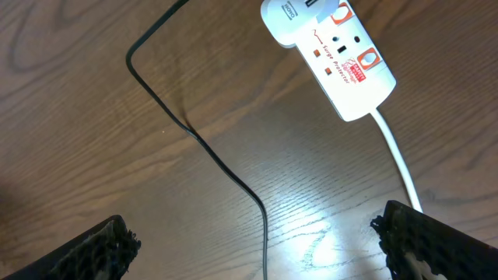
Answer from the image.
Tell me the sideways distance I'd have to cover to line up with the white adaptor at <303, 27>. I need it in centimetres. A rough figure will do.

right: 5

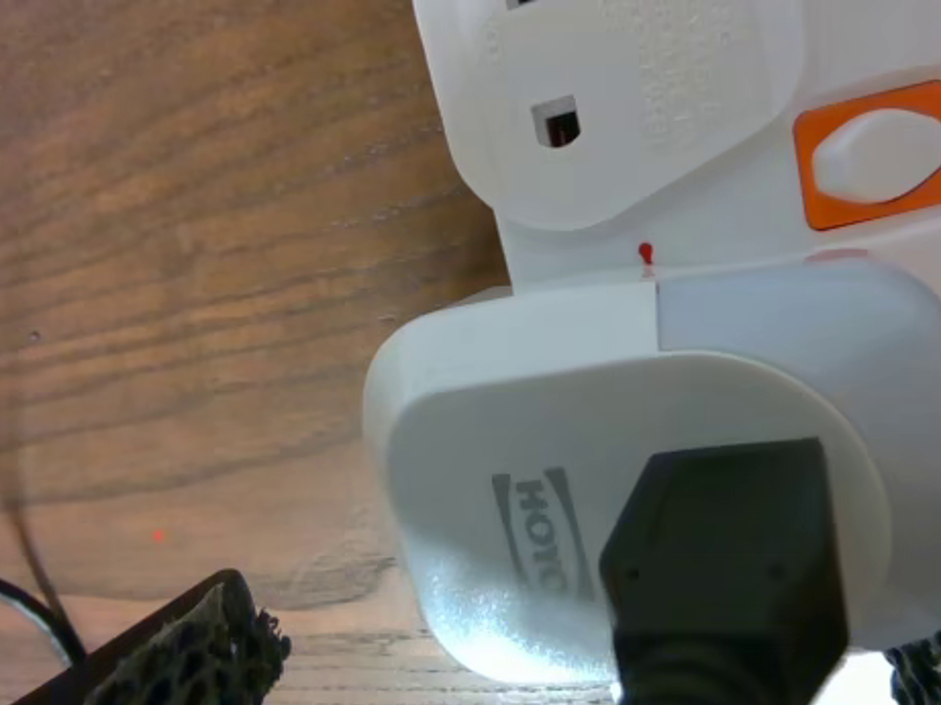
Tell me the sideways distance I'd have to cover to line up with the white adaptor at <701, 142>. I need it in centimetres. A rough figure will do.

right: 2

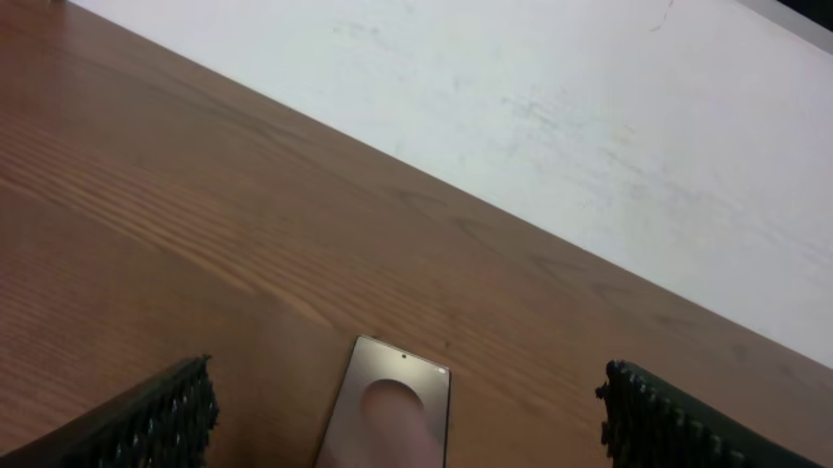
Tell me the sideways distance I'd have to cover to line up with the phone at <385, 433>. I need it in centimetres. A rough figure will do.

left: 2

